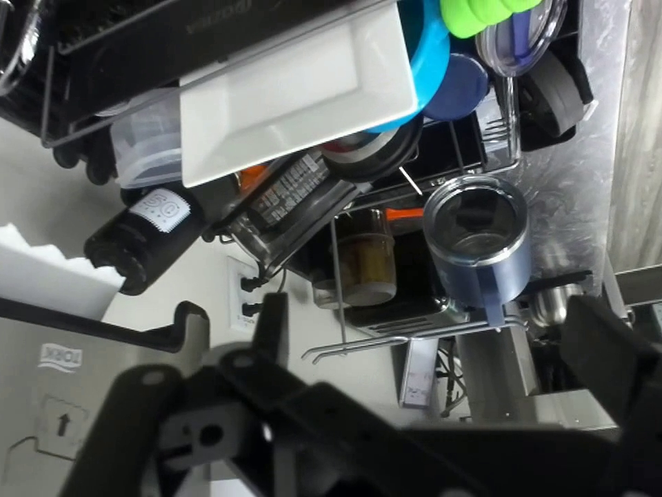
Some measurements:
Looking through the camera, pixel <432, 400> is about 1.60 m away.
Looking through the camera, pixel <367, 391> is about 1.22 m away.
Looking through the camera, pixel <487, 336> is about 1.66 m away.
Looking through the camera, pixel <566, 196> is about 1.03 m away.
Looking through the camera, pixel <315, 174> is about 0.55 m away.
Looking through the camera, pixel <413, 328> is about 1.19 m away.
The distance between the lens and pixel <398, 363> is 1.45 m.
